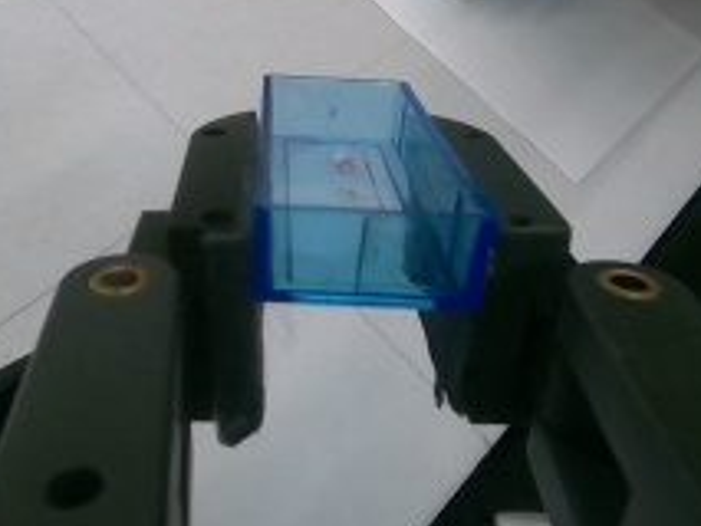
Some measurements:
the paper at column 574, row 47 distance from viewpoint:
27.9 centimetres.
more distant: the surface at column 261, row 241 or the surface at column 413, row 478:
The surface at column 413, row 478.
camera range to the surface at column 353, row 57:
24.3 centimetres.
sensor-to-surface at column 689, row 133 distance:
27.7 centimetres.
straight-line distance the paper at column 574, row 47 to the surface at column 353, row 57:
9.2 centimetres.
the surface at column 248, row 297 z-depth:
8.7 centimetres.
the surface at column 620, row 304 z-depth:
7.9 centimetres.
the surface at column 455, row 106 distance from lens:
24.7 centimetres.
